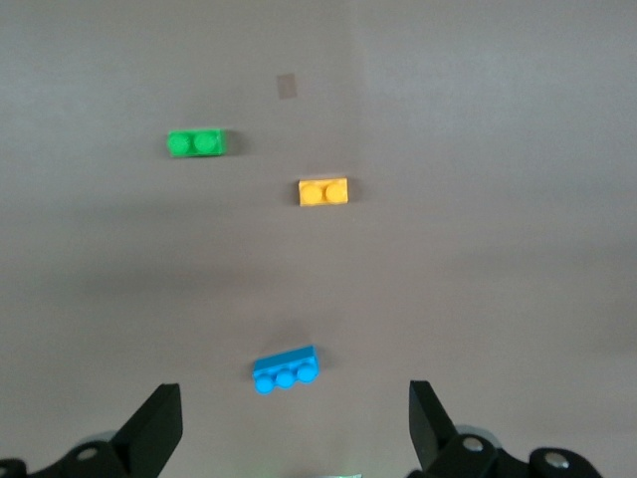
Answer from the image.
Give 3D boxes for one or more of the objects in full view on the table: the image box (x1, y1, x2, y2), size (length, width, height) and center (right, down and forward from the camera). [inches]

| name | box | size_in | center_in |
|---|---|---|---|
| green toy brick | [166, 129, 227, 157] | [2.5, 1.2, 2.0] | [-6.0, -4.8, 19.4] |
| blue toy brick | [253, 346, 319, 394] | [3.8, 1.6, 1.7] | [-1.9, 7.6, 22.9] |

